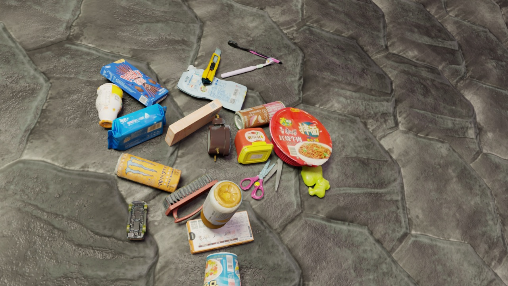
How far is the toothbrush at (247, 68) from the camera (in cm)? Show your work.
Edges: (221, 77), (273, 60)
Real size parallel to the image plane ≈ 17.0 cm
Size in the image = √((273 - 221)² + (77 - 60)²) = 55 px
Focal length ≈ 360 px
Depth = focal length × real size / size in the image = 360 × 17.0 / 55 = 111.3 cm
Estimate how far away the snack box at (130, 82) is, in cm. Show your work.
Edges: (108, 63), (161, 101)
Real size parallel to the image plane ≈ 17.0 cm
Size in the image = √((161 - 108)² + (101 - 63)²) = 65 px
Depth = focal length × real size / size in the image = 360 × 17.0 / 65 = 94.2 cm
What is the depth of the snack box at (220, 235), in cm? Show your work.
Edges: (188, 238), (250, 225)
Real size parallel to the image plane ≈ 15.3 cm
Size in the image = √((250 - 188)² + (238 - 225)²) = 63 px
Depth = focal length × real size / size in the image = 360 × 15.3 / 63 = 87.4 cm
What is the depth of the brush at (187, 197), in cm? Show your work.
Edges: (165, 212), (217, 180)
Real size parallel to the image plane ≈ 14.7 cm
Size in the image = √((217 - 165)² + (212 - 180)²) = 61 px
Depth = focal length × real size / size in the image = 360 × 14.7 / 61 = 86.8 cm
